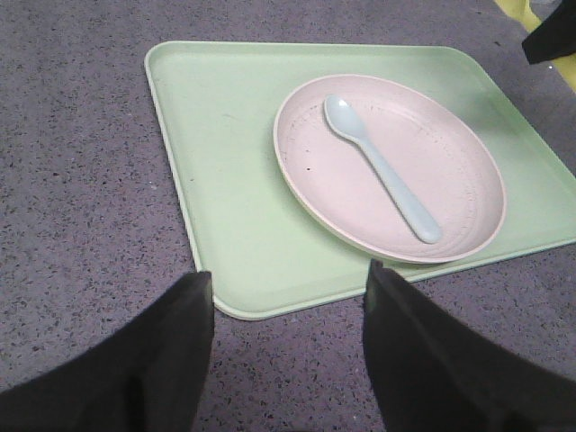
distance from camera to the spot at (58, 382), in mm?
About 67 millimeters from the camera.
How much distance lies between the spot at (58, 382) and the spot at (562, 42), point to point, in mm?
Roughly 399 millimeters in a straight line.
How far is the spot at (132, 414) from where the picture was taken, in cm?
About 7.1 centimeters from the camera.
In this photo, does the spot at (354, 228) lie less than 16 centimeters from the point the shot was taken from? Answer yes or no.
No
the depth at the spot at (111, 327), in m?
It's roughly 0.252 meters from the lens.
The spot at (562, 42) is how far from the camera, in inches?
Maybe 13.6 inches.
